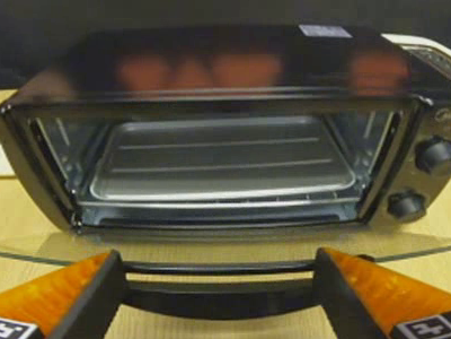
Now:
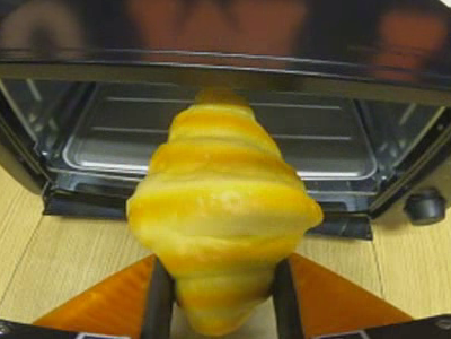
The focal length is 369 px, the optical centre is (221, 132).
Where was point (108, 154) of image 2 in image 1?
[128, 189]
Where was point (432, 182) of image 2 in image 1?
[404, 181]
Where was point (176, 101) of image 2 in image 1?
[179, 145]
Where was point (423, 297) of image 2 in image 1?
hidden
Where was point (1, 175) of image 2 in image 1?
[29, 218]
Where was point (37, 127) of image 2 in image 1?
[68, 167]
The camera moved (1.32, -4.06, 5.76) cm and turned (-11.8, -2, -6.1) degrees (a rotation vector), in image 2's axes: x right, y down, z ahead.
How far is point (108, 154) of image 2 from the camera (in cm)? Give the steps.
In image 1: (128, 189)
Lens distortion: too large to triangulate
Estimated depth ~ 29.2 cm
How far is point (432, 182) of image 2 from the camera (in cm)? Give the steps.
In image 1: (404, 181)
Lens distortion: too large to triangulate
Estimated depth ~ 22.7 cm
